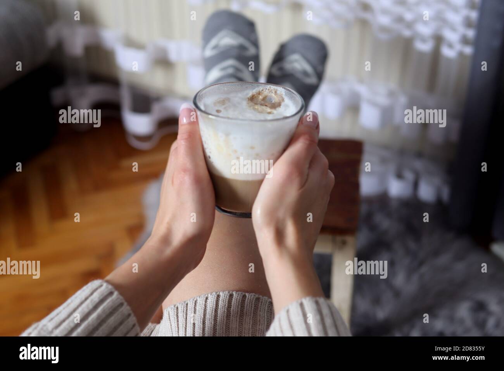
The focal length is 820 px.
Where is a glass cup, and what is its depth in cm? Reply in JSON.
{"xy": [242, 144], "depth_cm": 59.0}
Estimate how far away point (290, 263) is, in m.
0.560
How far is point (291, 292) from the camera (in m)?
0.545
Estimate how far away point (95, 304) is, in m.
0.533
